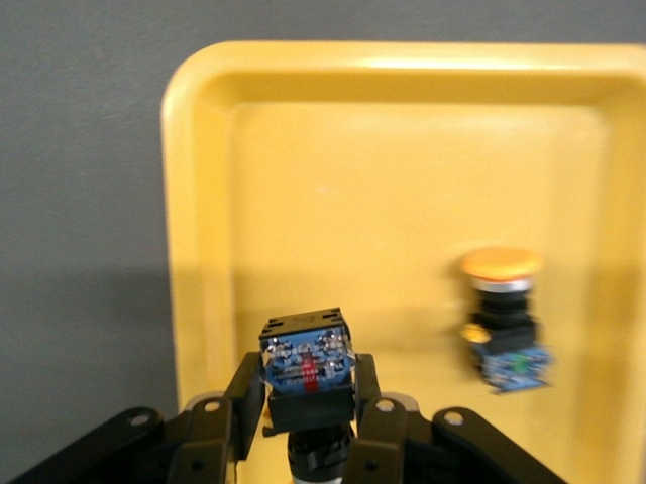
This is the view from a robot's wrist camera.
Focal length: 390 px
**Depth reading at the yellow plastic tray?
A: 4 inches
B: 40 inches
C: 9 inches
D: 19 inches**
C

